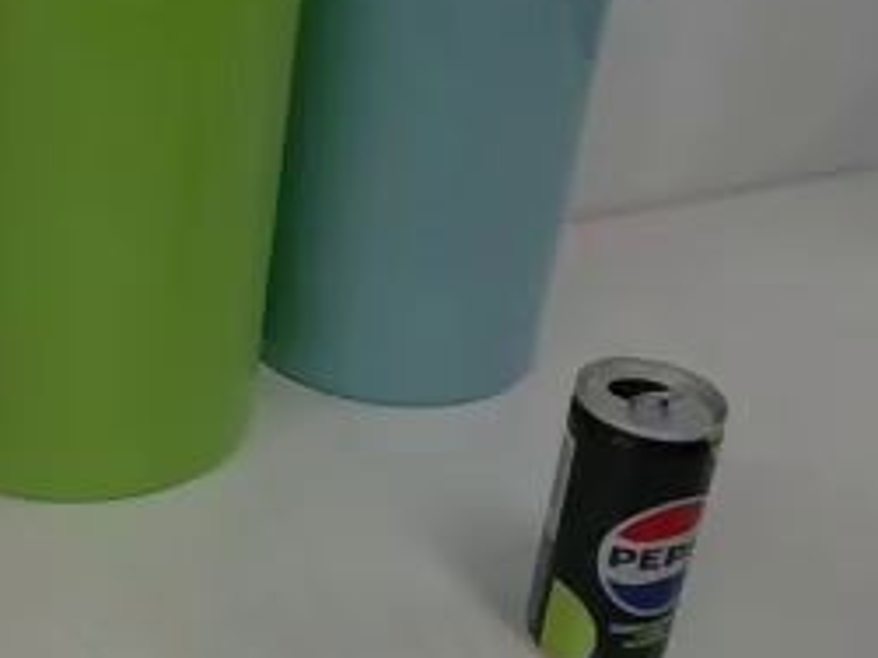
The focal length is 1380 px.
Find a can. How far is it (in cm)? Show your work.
Position in the image: (627, 519)
Endpoints: (549, 502), (696, 534)
Size in the image = √((696 - 549)² + (534 - 502)²) = 150 px
Real size ≈ 4.8 cm
Distance = focal length · real size / size in the image = 1380 · 4.8 / 150 = 44.2 cm
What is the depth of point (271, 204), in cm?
51.9
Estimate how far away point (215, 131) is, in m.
0.469
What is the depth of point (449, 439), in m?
0.599
